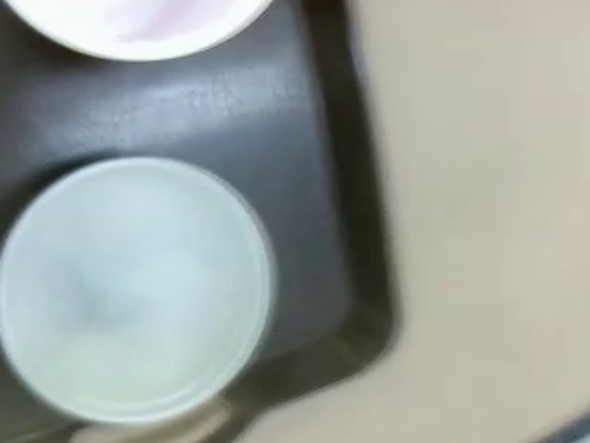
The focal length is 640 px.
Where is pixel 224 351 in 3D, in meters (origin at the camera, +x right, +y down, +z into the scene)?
(-0.030, 0.057, 0.276)

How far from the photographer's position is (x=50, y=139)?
0.904 feet

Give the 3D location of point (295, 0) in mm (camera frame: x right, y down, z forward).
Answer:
(2, -110, 309)

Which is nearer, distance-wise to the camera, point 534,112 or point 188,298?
point 188,298

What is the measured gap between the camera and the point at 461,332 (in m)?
0.391

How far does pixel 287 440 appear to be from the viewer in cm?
35.5

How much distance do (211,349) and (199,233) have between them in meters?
0.052

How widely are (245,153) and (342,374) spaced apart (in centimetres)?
12.6

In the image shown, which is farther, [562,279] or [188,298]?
[562,279]

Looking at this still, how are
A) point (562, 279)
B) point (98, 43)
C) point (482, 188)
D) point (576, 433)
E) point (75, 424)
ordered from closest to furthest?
point (98, 43) → point (75, 424) → point (482, 188) → point (562, 279) → point (576, 433)

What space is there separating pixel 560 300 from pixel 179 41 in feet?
1.115

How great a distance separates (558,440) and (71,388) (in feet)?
1.913

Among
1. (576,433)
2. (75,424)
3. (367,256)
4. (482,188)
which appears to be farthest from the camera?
(576,433)

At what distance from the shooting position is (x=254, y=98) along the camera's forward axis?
1.018ft

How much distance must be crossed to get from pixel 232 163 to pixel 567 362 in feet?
0.968

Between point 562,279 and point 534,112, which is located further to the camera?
point 562,279

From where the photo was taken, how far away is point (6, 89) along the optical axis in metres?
0.264

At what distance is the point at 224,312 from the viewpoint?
0.280 metres

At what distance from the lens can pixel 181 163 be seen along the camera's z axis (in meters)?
0.301

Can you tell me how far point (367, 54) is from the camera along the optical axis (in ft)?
1.091

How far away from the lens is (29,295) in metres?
0.255

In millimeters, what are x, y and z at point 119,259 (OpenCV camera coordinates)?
(-79, 17, 284)
